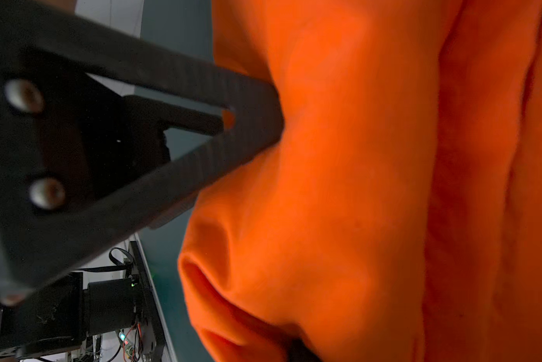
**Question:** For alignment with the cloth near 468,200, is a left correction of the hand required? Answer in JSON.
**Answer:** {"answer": false}

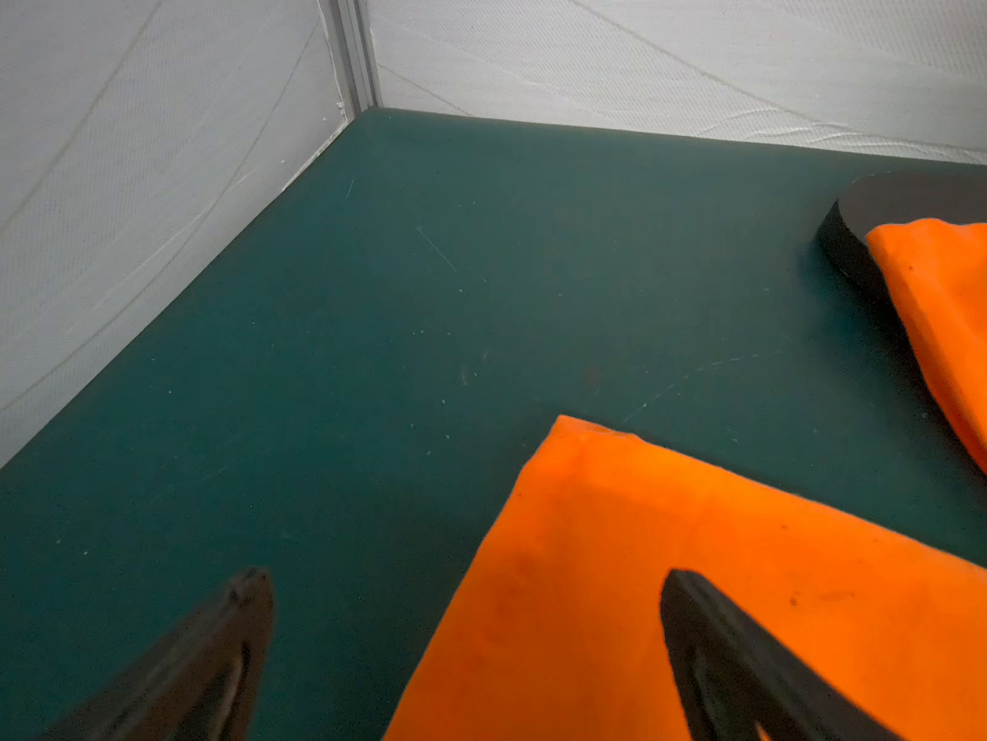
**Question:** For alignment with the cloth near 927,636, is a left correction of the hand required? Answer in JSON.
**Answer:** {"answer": false}

